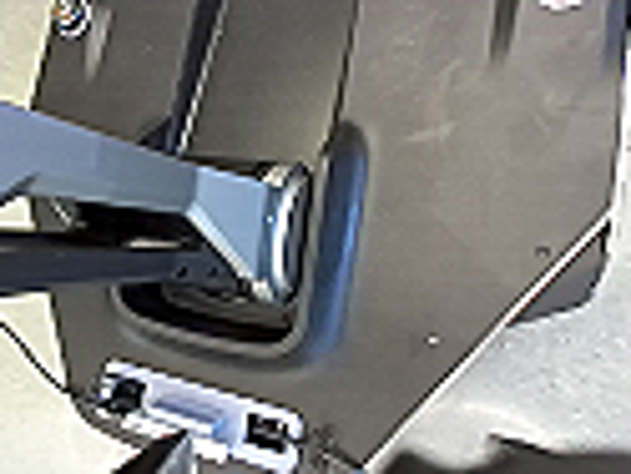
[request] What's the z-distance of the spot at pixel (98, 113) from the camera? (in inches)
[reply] around 20.8 in
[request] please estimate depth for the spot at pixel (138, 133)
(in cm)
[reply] around 50.5 cm
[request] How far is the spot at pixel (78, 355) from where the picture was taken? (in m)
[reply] around 0.493 m
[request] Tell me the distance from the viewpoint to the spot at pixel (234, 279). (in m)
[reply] around 0.350 m
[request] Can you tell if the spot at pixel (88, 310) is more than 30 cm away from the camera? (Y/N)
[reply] Y
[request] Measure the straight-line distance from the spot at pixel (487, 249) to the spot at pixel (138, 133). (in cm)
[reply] around 38.2 cm
